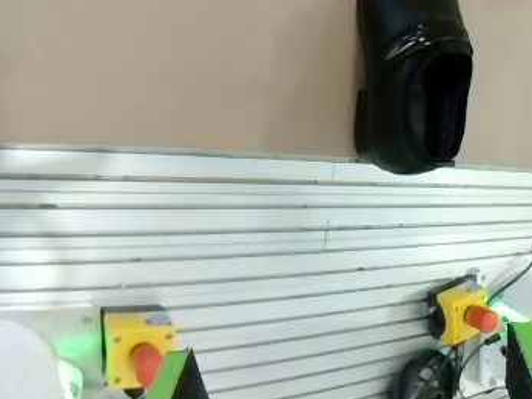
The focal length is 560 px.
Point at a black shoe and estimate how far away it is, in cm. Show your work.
Pixel: (414, 36)
Edge pixels: (362, 38), (467, 39)
Apparent span = sqrt((467 - 362)**2 + (39 - 38)**2) = 105 px
Physical span ~ 9.8 cm
Distance from the camera = focal length * physical span / apparent span = 560 * 9.8 / 105 = 52.3 cm
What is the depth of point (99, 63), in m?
0.402
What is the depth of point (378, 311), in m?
0.805
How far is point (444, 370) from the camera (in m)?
0.879
